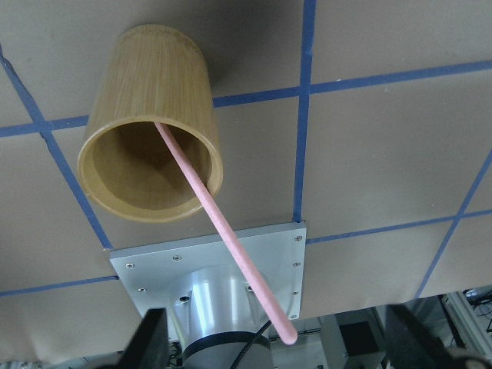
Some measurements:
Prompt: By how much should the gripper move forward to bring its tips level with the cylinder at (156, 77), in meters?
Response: Roughly 0.076 m ahead of the tips.

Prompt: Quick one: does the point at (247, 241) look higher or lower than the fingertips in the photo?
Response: The point at (247, 241) is higher in the photo.

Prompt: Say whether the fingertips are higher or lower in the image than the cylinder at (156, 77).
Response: In the image, the fingertips appear lower than the cylinder at (156, 77).

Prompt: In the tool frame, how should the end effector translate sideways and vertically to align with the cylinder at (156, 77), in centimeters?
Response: Move 6.9 cm left and 11.7 cm up.

